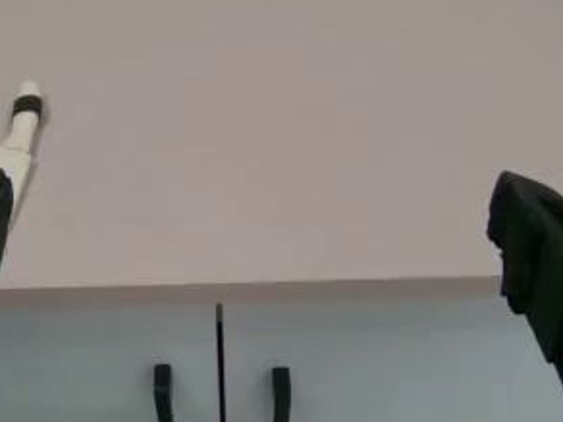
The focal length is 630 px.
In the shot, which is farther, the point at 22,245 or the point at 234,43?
the point at 234,43

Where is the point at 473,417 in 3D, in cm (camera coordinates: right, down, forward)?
(14.1, 15.4, 48.5)

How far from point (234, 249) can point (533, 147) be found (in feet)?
0.845

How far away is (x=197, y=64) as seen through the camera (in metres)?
0.575

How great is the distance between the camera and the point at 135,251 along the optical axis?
16.00 inches

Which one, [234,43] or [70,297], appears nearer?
[70,297]

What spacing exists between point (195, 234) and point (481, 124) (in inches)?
10.24

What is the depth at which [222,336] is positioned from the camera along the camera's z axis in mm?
421

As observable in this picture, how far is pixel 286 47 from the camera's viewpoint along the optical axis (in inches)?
23.87

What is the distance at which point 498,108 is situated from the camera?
1.801ft

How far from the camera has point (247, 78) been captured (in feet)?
1.850

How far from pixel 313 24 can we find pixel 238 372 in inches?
14.51

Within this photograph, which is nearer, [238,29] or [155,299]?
[155,299]

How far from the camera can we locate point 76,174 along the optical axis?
1.500 ft

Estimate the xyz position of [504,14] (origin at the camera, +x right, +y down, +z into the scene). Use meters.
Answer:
(0.229, -0.205, 0.680)

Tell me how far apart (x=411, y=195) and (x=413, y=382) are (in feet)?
0.433

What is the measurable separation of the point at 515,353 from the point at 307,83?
0.905 ft

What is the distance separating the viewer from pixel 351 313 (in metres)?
0.410

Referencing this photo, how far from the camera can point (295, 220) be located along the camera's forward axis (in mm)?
435

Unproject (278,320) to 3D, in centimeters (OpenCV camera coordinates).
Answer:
(-0.3, 7.1, 41.0)

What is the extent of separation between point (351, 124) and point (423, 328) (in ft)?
0.595
